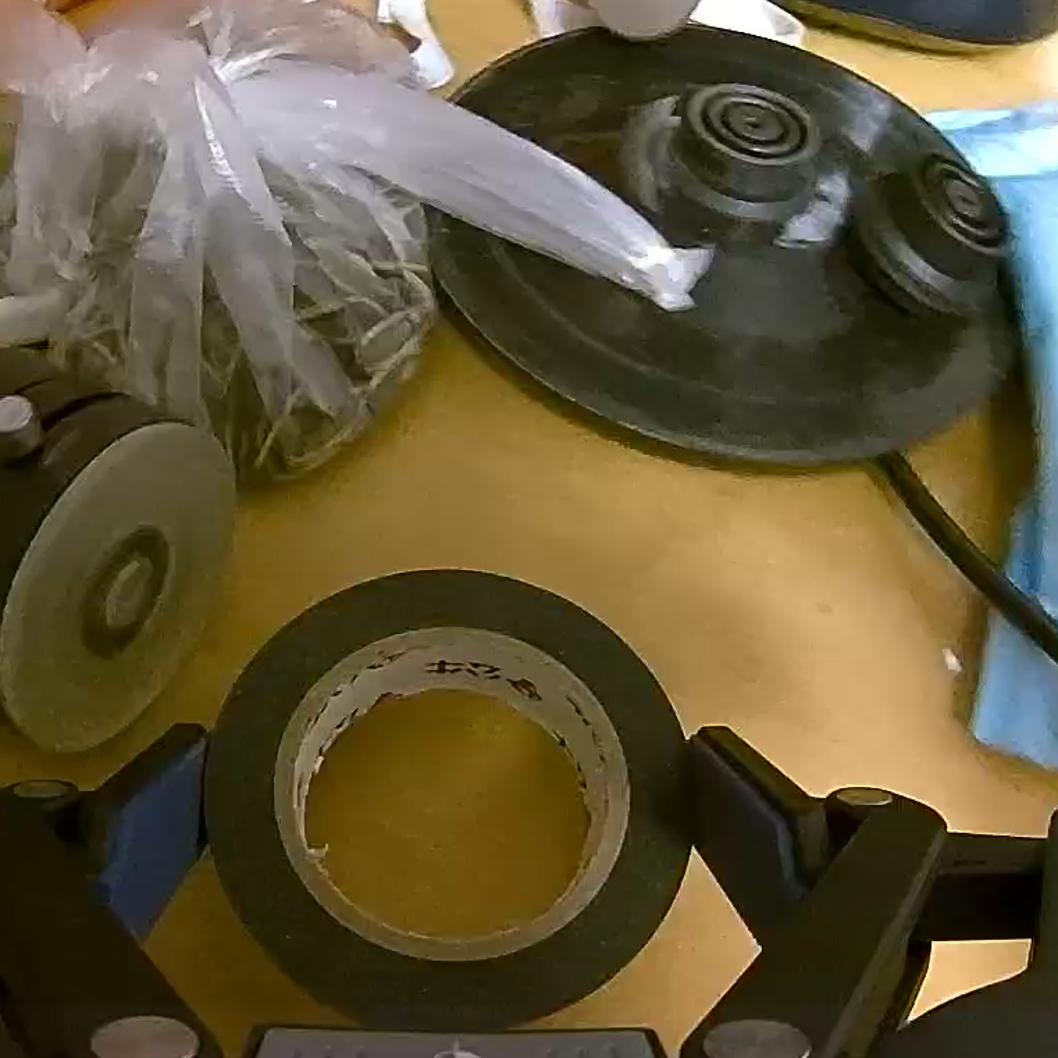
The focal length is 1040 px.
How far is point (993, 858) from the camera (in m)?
0.084
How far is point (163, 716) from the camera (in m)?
0.181
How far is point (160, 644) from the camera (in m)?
0.174
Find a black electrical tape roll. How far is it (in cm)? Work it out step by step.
Position in the image: (522, 645)
Endpoints: (207, 813), (681, 788)
Apparent size = √((681 - 207)² + (813 - 788)²) = 475 px
True size ≈ 6.1 cm
Distance from the camera = focal length · true size / apparent size = 1040 · 6.1 / 475 = 13.4 cm
